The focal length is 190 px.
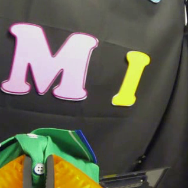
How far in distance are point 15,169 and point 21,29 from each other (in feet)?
2.097

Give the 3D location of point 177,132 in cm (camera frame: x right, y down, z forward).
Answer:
(49.5, 25.7, 103.6)

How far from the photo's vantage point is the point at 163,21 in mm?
957

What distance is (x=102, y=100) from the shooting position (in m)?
0.868

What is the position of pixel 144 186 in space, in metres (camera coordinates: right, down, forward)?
(0.164, 0.299, 0.489)

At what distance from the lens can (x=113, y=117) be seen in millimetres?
924

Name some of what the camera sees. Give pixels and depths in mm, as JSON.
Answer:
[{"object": "white button", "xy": [39, 169], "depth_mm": 124}, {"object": "black cloth wall", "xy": [13, 118], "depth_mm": 703}]

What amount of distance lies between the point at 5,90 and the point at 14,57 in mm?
149

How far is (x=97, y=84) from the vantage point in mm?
834

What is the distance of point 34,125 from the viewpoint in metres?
0.752

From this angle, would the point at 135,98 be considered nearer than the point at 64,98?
No

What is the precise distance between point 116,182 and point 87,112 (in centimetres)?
44.8

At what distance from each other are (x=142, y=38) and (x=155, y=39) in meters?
0.101

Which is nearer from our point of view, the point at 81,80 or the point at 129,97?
the point at 81,80

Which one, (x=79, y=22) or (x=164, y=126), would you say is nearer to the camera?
(x=79, y=22)

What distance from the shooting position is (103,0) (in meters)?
0.756

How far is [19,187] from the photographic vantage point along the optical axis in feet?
0.302

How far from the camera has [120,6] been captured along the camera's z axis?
803mm
